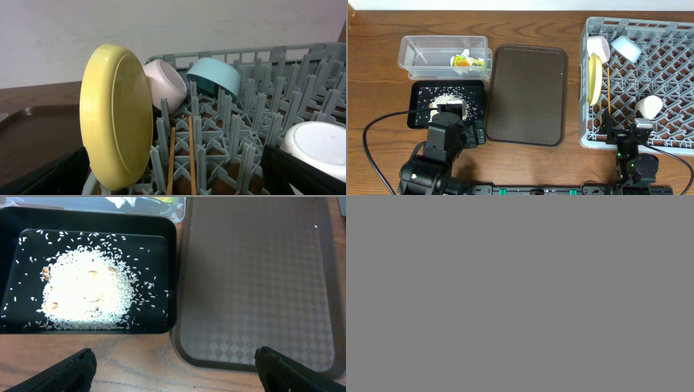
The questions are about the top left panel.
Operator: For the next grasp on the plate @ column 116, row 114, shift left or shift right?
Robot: Left.
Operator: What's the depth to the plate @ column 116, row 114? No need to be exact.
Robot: 7 in.
